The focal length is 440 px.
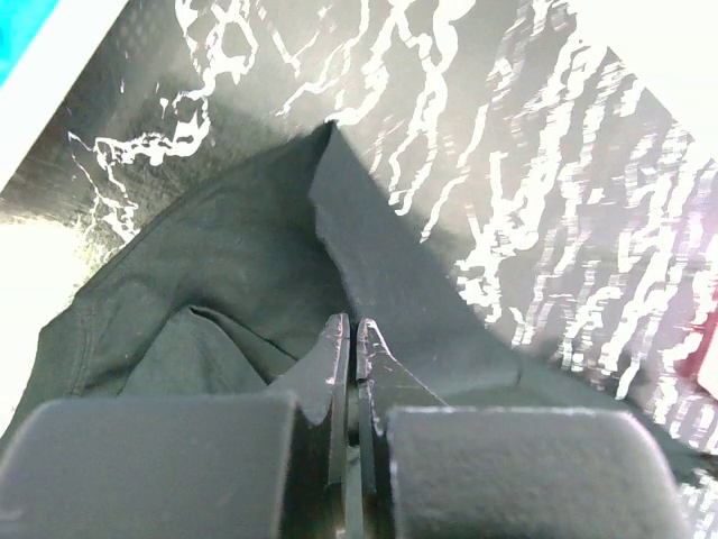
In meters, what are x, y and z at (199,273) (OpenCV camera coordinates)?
(-0.103, 0.000, 0.277)

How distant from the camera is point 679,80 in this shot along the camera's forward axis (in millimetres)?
420

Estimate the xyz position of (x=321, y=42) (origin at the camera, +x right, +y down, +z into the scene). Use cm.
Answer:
(-2.6, -15.6, 29.2)

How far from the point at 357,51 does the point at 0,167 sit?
231 mm

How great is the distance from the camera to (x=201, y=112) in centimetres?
26.7

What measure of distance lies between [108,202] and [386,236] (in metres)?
0.18

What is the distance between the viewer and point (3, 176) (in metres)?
0.15

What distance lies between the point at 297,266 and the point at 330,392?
22.6 cm

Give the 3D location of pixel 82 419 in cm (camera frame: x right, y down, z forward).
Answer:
(-2.1, 1.1, 3.3)

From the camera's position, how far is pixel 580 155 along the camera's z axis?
411 millimetres

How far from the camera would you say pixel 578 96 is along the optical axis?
0.40m

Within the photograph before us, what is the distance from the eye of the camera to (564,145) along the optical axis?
0.40 m

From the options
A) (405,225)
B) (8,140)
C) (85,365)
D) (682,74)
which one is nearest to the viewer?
(8,140)

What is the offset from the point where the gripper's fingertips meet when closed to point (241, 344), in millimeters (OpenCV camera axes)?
(-77, 27, 140)

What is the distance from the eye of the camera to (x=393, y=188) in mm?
330

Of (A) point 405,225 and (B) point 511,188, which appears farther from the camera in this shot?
(B) point 511,188

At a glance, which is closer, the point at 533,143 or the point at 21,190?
the point at 21,190

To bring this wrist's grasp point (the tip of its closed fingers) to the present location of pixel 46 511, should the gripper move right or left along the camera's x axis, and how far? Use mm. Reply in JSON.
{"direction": "left", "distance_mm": 19}

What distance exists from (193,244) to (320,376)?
20.9 cm

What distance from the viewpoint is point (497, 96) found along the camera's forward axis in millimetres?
360

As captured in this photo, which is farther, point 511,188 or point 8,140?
point 511,188

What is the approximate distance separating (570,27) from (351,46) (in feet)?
0.72

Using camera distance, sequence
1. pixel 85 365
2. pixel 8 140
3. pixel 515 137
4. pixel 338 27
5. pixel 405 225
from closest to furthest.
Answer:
pixel 8 140 < pixel 85 365 < pixel 338 27 < pixel 405 225 < pixel 515 137

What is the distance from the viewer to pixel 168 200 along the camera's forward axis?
0.27 m

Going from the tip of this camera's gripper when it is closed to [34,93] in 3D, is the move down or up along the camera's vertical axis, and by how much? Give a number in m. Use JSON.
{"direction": "up", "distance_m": 0.081}

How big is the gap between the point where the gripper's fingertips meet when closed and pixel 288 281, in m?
0.16

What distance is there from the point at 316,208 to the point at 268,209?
0.03m
